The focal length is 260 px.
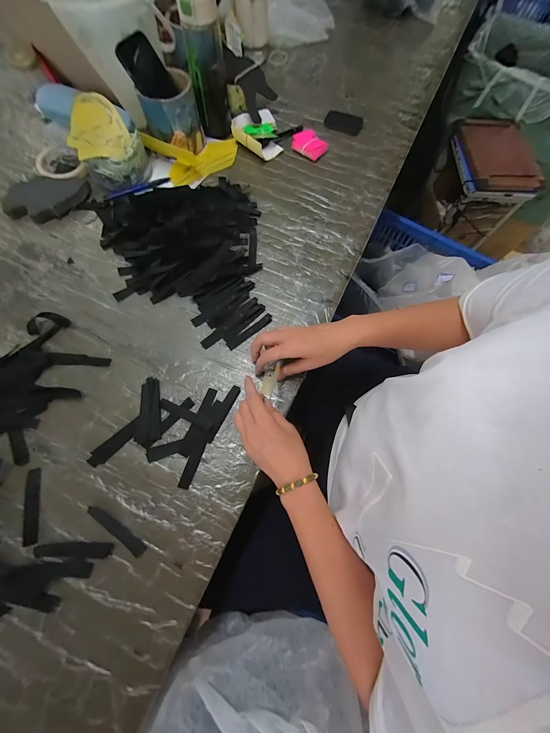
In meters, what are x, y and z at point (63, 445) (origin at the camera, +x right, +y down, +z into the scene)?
(-0.302, 0.113, 0.372)

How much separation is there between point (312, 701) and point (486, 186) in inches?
52.00

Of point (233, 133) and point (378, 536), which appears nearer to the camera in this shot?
point (378, 536)

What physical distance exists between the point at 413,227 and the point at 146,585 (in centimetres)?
98.1

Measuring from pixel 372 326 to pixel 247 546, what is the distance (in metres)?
0.396

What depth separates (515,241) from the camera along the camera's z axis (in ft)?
4.656

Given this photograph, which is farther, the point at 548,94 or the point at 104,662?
the point at 548,94

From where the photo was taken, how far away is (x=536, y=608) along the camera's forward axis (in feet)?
0.411

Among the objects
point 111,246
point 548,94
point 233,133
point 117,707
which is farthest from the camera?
point 548,94

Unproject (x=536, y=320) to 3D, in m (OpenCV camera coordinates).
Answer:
(0.192, -0.034, 0.192)

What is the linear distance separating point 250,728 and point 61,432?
42.0cm

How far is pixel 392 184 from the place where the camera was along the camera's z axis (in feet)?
1.839

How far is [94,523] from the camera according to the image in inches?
13.42

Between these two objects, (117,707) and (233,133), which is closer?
(117,707)

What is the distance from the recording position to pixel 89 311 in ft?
1.470

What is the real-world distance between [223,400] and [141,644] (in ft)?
0.973

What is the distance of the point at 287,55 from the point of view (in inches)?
28.15

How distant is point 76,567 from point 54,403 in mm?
223

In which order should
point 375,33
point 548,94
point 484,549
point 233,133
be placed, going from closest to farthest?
point 484,549
point 233,133
point 375,33
point 548,94

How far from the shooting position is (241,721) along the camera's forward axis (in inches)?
11.23

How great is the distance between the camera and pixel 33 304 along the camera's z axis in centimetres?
44.5

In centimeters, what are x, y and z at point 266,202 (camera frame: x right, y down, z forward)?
(-1.7, -33.8, 53.8)

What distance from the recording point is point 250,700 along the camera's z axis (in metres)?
0.301
